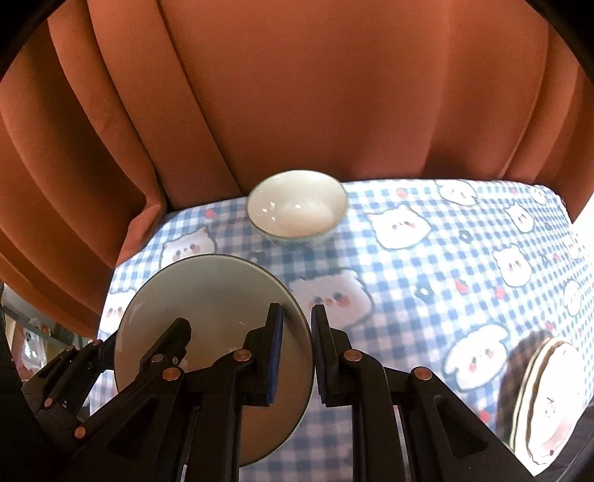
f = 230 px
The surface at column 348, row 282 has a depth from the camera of 28.0 cm.
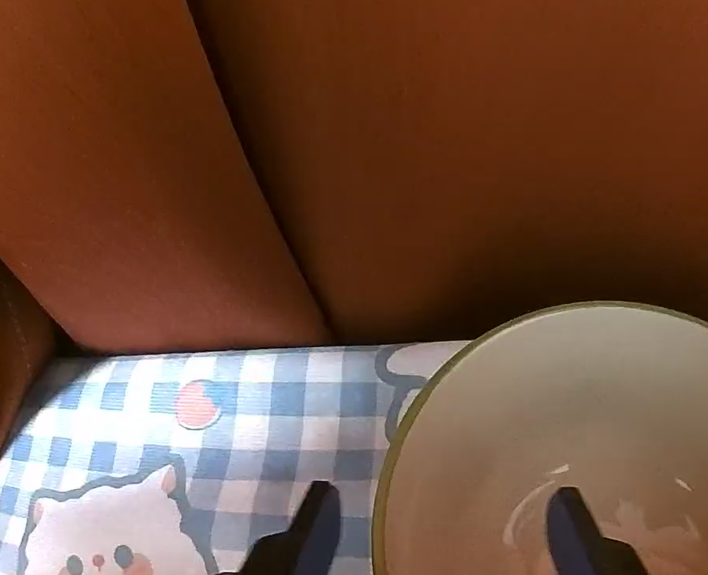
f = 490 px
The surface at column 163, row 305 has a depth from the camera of 19.9 cm.
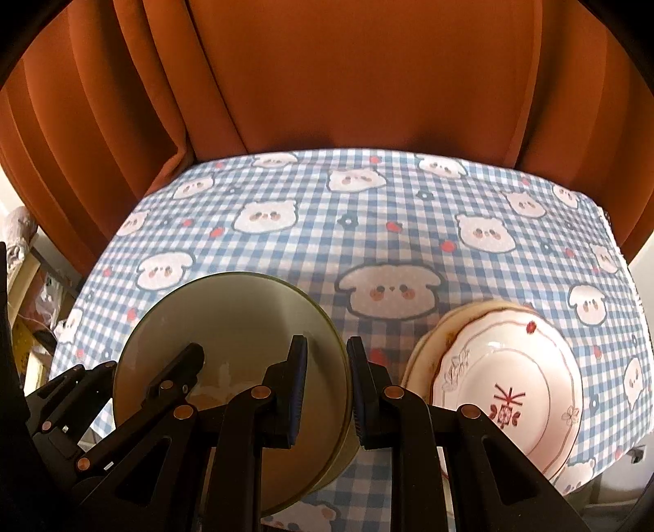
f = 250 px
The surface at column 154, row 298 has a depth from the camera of 29.9 cm.
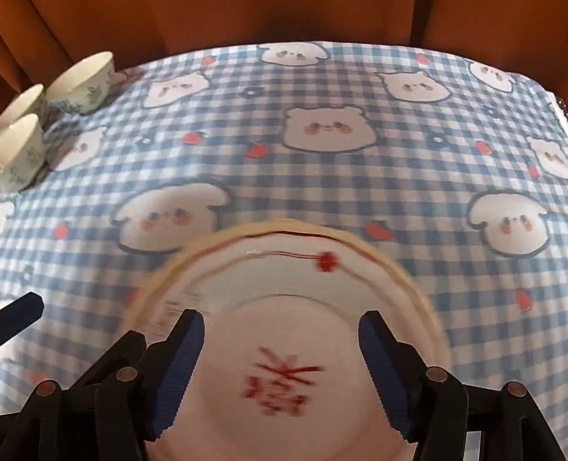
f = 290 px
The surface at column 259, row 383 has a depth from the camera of 16.0 cm.
